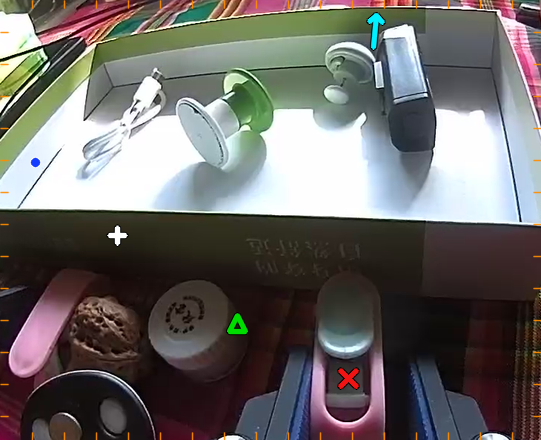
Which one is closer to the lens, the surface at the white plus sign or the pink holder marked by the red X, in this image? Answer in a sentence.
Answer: Of the surface at the white plus sign and the pink holder marked by the red X, the shallower in depth is the pink holder marked by the red X.
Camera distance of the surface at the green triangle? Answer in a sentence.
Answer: As far as I can tell, the surface at the green triangle is 135 millimeters from the camera.
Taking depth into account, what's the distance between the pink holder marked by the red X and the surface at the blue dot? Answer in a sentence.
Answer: The distance from the pink holder marked by the red X to the surface at the blue dot is 209 millimeters.
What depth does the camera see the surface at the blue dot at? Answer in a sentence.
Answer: Looking through the camera, the surface at the blue dot is about 231 millimeters away.
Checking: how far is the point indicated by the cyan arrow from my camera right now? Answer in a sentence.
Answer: In camera coordinates, the point indicated by the cyan arrow has a depth of 212 millimeters.
